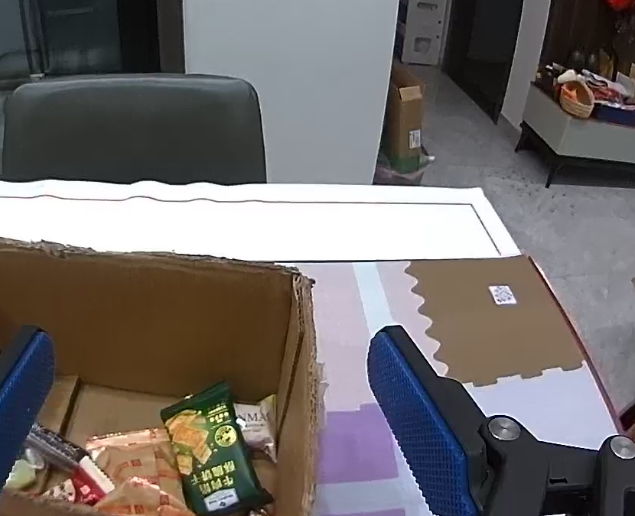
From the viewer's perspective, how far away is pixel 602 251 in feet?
5.981

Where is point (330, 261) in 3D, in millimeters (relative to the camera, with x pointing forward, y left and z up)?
(503, -14, -3)

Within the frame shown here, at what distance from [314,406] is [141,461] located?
0.148m

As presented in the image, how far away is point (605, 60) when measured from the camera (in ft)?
6.682

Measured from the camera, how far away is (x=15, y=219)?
483mm

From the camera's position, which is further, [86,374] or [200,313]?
[86,374]

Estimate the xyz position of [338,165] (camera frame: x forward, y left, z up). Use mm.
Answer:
(1486, -71, 291)

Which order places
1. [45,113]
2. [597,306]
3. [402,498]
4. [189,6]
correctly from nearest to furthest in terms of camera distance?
[402,498], [45,113], [189,6], [597,306]

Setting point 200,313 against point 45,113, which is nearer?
point 200,313

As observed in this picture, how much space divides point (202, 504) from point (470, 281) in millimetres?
357

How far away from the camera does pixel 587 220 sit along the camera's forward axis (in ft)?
6.553

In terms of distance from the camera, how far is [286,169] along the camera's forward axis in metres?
1.467

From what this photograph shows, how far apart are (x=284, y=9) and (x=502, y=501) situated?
1.282 metres

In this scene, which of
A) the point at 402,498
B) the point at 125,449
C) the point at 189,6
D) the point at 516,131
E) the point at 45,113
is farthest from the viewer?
the point at 516,131

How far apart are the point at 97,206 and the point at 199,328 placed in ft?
1.056

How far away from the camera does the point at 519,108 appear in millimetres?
2386

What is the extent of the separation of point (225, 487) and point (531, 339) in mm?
326

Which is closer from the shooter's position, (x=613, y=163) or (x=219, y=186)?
(x=219, y=186)

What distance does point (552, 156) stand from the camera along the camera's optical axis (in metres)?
2.100

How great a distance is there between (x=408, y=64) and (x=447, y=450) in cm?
364.9

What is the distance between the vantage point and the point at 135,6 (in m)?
1.134

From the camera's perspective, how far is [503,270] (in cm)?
51.8

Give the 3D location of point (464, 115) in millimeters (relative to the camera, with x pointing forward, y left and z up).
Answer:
(2738, -938, 842)
